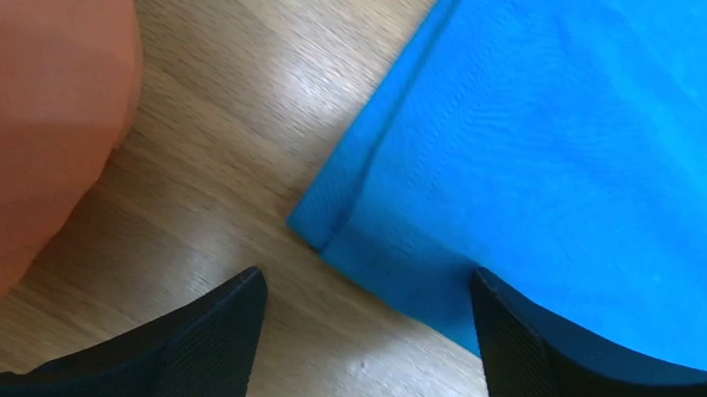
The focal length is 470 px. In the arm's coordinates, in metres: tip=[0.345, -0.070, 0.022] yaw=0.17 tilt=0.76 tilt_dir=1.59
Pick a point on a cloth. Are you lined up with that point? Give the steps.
Cloth: at (561, 137)
Where the gripper would land, going straight down: (363, 276)
Gap right in the picture ≈ 0.067 m
Gap up in the picture ≈ 0.045 m
Picture right, in the arm's axes = (cos(yaw), sin(yaw)) = (cos(0.17), sin(0.17)) = (0.986, 0.169)
Picture up, in the arm's axes = (-sin(yaw), cos(yaw)) = (-0.169, 0.986)
Move = gap right × picture right + gap up × picture up = 0.067 × (0.986, 0.169) + 0.045 × (-0.169, 0.986) = (0.058, 0.056) m
Goal = tip + move = (0.345, -0.070) + (0.058, 0.056) = (0.403, -0.014) m
Distance to move = √(0.058² + 0.056²) = 0.081 m
Lined up (within 0.02 m)? 0.081 ≥ 0.02, so no
